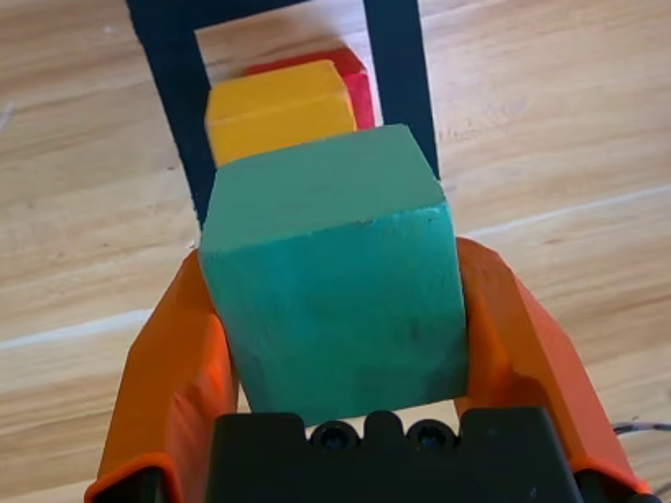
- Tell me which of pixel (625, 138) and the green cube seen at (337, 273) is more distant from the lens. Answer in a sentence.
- From the camera's viewpoint, the farther of pixel (625, 138) and the green cube seen at (337, 273) is pixel (625, 138).
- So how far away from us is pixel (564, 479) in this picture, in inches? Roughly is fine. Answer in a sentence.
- Looking through the camera, pixel (564, 479) is about 3 inches away.
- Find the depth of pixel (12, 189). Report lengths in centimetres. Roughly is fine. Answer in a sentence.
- The camera is separated from pixel (12, 189) by 25 centimetres.
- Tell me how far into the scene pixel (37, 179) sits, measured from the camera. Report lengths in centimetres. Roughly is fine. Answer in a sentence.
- The distance between the lens and pixel (37, 179) is 25 centimetres.
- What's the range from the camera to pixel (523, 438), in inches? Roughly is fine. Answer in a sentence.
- Measured from the camera, pixel (523, 438) is 3 inches away.
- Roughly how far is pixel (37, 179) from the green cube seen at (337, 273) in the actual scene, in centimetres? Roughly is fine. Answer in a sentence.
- In the real scene, pixel (37, 179) and the green cube seen at (337, 273) are separated by 19 centimetres, point to point.
